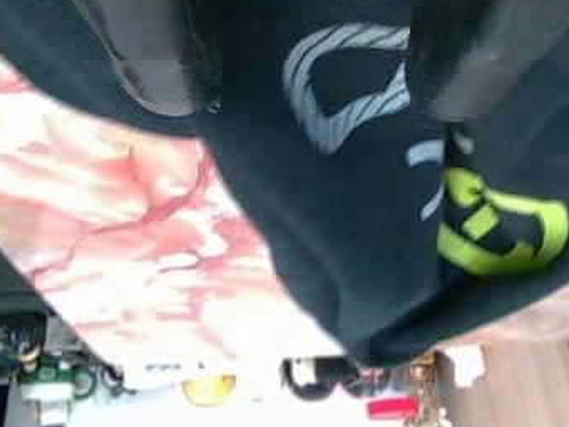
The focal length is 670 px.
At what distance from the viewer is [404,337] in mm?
204

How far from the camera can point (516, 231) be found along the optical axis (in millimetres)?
181

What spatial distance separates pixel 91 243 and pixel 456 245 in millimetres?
229

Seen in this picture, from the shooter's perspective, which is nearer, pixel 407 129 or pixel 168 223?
pixel 407 129

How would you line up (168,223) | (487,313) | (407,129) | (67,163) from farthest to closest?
(168,223), (67,163), (487,313), (407,129)

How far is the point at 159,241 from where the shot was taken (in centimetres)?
36.7

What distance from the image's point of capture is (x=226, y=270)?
42.0 cm

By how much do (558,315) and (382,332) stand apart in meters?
0.427

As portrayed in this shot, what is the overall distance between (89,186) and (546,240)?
19.1 centimetres

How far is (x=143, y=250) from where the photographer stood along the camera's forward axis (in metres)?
0.376

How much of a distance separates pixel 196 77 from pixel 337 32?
1.51 inches

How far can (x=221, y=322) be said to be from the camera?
536 mm

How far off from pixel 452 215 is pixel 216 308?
34.5cm

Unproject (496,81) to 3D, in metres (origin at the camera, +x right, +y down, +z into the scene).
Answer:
(0.024, -0.015, 0.075)

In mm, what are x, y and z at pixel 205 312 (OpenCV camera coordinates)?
(-59, 73, 509)

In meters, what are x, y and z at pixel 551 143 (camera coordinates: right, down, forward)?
(0.067, -0.018, 0.164)

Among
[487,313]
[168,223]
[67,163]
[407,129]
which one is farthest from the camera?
[168,223]

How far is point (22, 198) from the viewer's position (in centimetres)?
29.5

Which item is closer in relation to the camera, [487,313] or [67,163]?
[487,313]

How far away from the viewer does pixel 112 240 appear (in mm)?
357

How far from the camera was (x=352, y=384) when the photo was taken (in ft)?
4.136

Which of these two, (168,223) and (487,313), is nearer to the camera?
(487,313)
